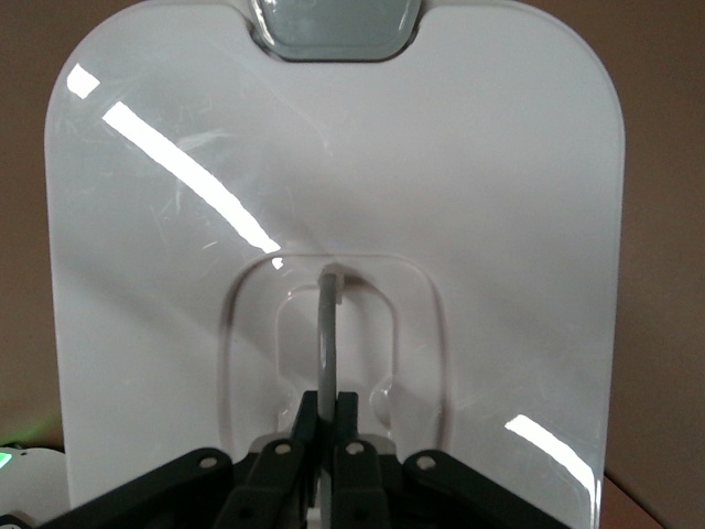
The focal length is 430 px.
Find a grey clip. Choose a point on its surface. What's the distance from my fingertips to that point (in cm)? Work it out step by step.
Where the fingertips would meet: at (329, 430), depth ~ 16.4 cm
Grey clip: at (302, 30), depth ~ 16.0 cm
Ahead = object depth - fingertip depth = 16.0 - 16.4 = -0.4 cm
Right of the fingertips ~ -1.0 cm
Down from the fingertips ~ -15.2 cm
Straight-line distance = sqrt(ahead**2 + right**2 + down**2) = sqrt((-0.4)**2 + (-1.0)**2 + (-15.2)**2) = 15.2 cm
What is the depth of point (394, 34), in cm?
16.1
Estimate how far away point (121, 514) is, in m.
0.091
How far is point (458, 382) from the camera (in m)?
0.179
